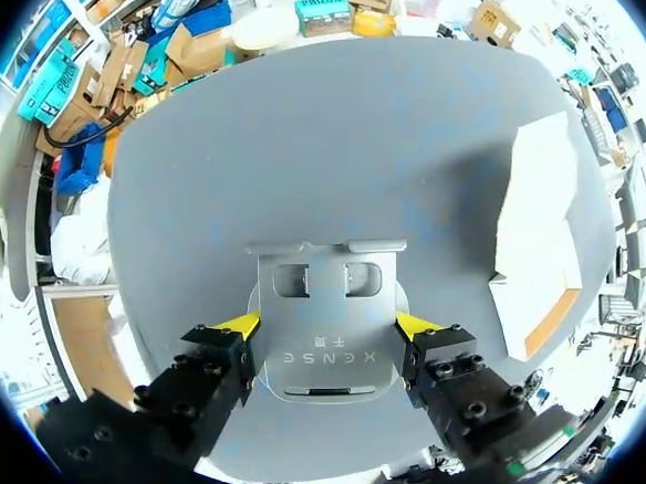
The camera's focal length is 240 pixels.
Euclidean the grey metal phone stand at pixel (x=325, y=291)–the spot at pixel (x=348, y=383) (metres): 0.052
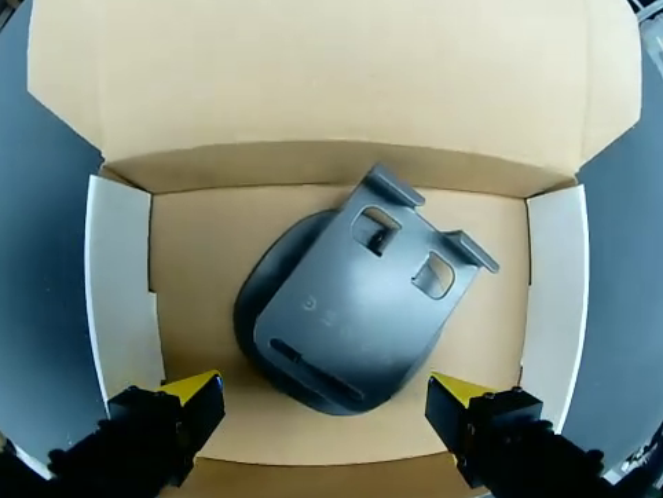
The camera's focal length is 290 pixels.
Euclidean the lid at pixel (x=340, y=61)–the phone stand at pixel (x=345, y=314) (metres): 0.079
